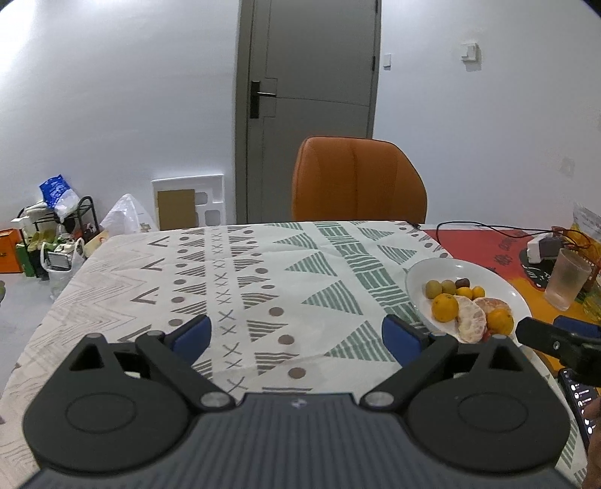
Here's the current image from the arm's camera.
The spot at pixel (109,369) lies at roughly 2.5 in from the camera.
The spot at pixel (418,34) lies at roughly 40.3 in from the camera.
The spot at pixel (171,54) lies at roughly 47.0 in from the camera.
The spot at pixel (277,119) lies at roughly 60.6 in from the camera.
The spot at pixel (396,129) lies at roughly 56.1 in from the camera.
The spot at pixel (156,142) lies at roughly 56.5 in from the camera.
